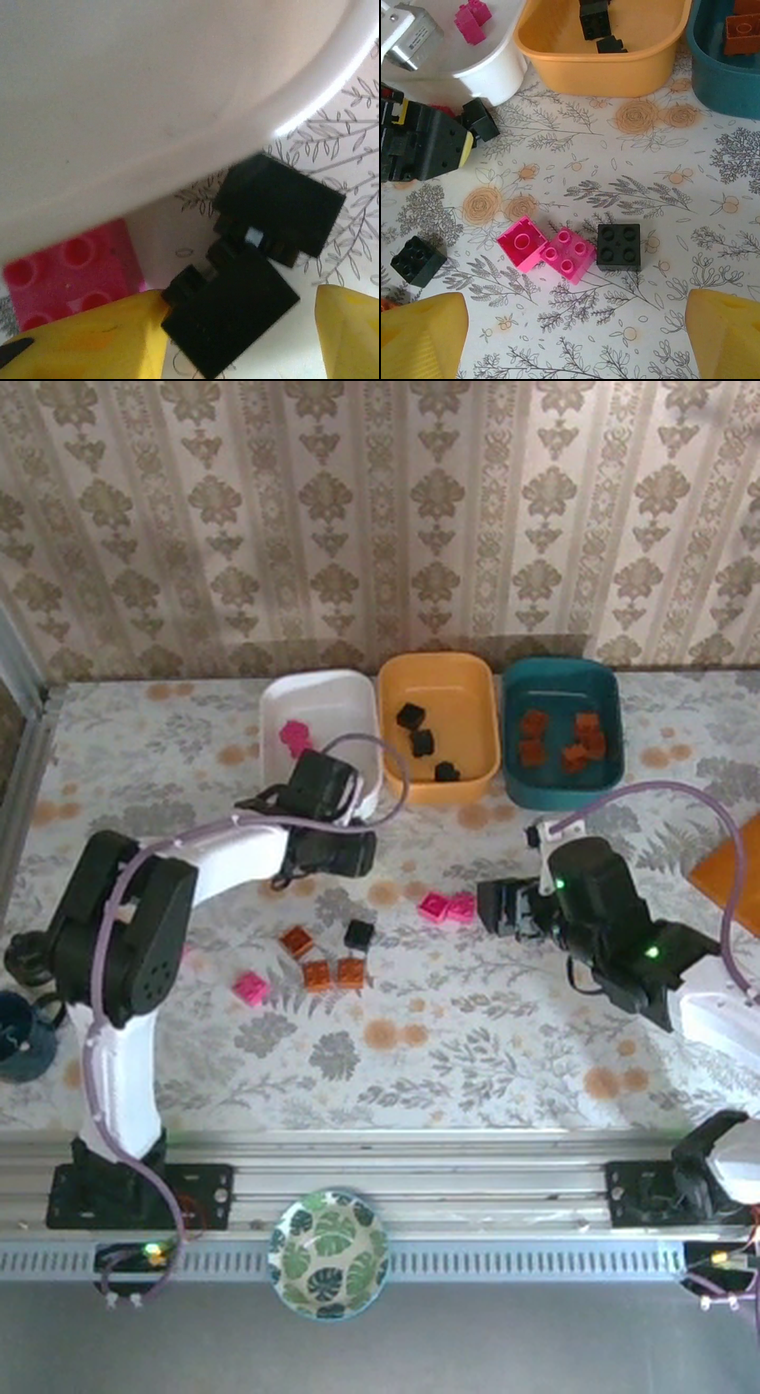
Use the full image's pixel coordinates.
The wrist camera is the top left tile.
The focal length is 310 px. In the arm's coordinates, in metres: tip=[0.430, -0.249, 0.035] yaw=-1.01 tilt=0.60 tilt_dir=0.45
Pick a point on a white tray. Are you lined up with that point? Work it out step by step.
White tray: at (139, 95)
Where the gripper would land if lowered straight down: (242, 302)
Offset right in the picture ≈ -0.036 m
Offset up in the picture ≈ 0.071 m
Picture right, in the arm's axes = (cos(yaw), sin(yaw)) = (cos(-1.01), sin(-1.01)) = (0.532, -0.847)
Picture up, in the arm's axes = (-sin(yaw), cos(yaw)) = (0.847, 0.532)
Move = offset right × picture right + offset up × picture up = -0.036 × (0.532, -0.847) + 0.071 × (0.847, 0.532) = (0.041, 0.068) m
Target = tip + move = (0.430, -0.249) + (0.041, 0.068) = (0.471, -0.181) m
Length of the move = √(0.041² + 0.068²) = 0.079 m
Lined up (within 0.02 m)? 0.079 ≥ 0.02, so no
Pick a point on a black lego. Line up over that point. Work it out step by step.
Black lego: at (232, 314)
Where the gripper would land if lowered straight down: (242, 302)
Offset right in the picture ≈ -0.004 m
Offset up in the picture ≈ 0.000 m
Picture right, in the arm's axes = (cos(yaw), sin(yaw)) = (cos(-1.01), sin(-1.01)) = (0.532, -0.847)
Picture up, in the arm's axes = (-sin(yaw), cos(yaw)) = (0.847, 0.532)
Move = offset right × picture right + offset up × picture up = -0.004 × (0.532, -0.847) + 0.000 × (0.847, 0.532) = (-0.002, 0.003) m
Target = tip + move = (0.430, -0.249) + (-0.002, 0.003) = (0.428, -0.246) m
Length of the move = √((-0.002)² + 0.003²) = 0.004 m
Lined up before the move (within 0.02 m)? 0.004 < 0.02, so yes
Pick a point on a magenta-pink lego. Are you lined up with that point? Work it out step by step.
Magenta-pink lego: at (68, 272)
Where the gripper would land if lowered straight down: (242, 302)
Offset right in the picture ≈ -0.050 m
Offset up in the picture ≈ 0.010 m
Picture right, in the arm's axes = (cos(yaw), sin(yaw)) = (cos(-1.01), sin(-1.01)) = (0.532, -0.847)
Picture up, in the arm's axes = (-sin(yaw), cos(yaw)) = (0.847, 0.532)
Move = offset right × picture right + offset up × picture up = -0.050 × (0.532, -0.847) + 0.010 × (0.847, 0.532) = (-0.018, 0.048) m
Target = tip + move = (0.430, -0.249) + (-0.018, 0.048) = (0.412, -0.201) m
Length of the move = √((-0.018)² + 0.048²) = 0.051 m
Lined up (within 0.02 m)? 0.051 ≥ 0.02, so no
